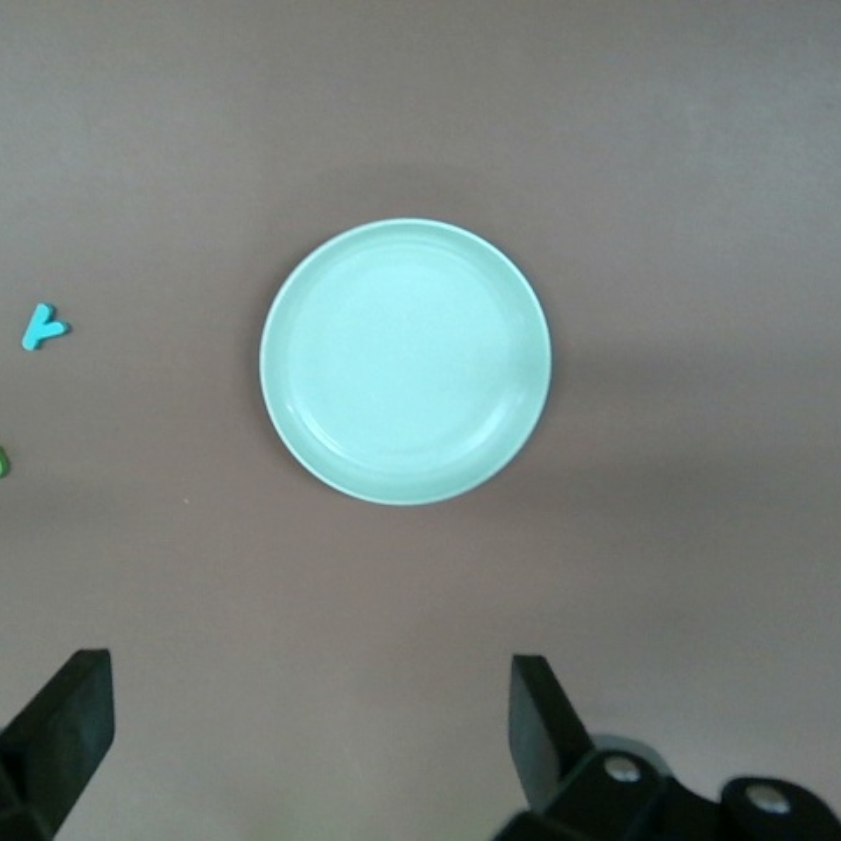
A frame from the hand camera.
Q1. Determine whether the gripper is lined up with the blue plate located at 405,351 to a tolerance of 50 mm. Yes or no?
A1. no

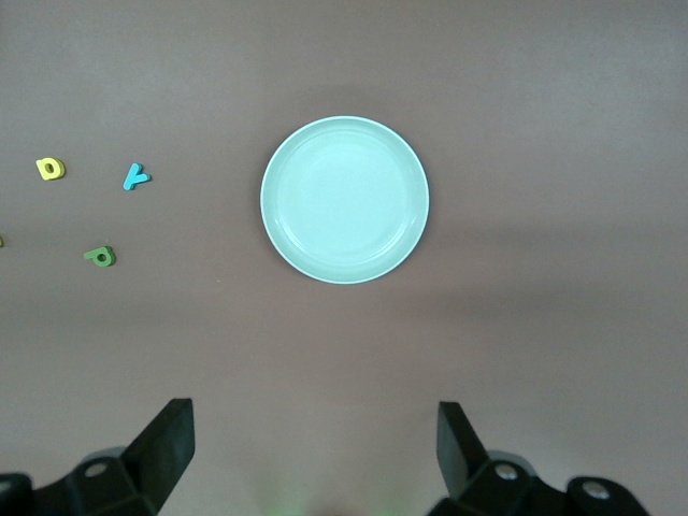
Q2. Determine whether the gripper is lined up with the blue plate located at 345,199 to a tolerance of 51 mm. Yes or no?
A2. no

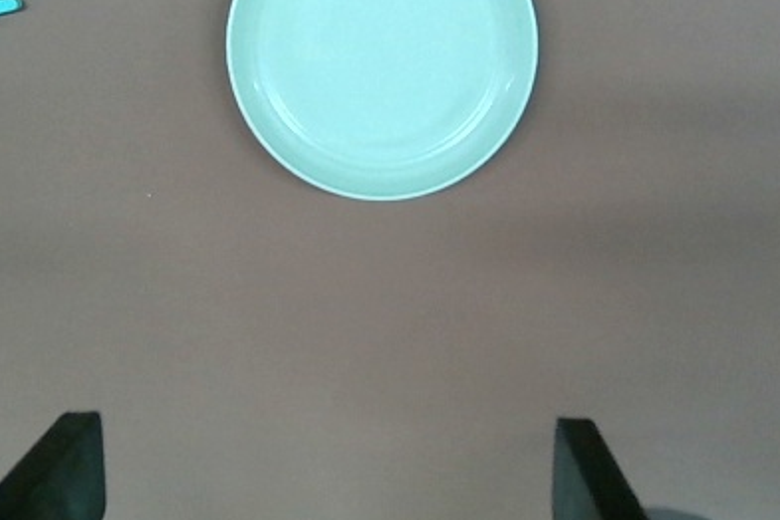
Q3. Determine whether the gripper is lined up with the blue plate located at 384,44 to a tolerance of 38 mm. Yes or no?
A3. no

